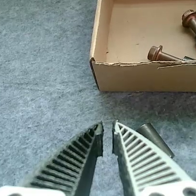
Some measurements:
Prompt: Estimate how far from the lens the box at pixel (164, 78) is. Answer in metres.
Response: approx. 0.186 m

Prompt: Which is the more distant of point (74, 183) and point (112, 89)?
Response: point (112, 89)

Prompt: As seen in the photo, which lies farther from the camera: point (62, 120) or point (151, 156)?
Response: point (62, 120)

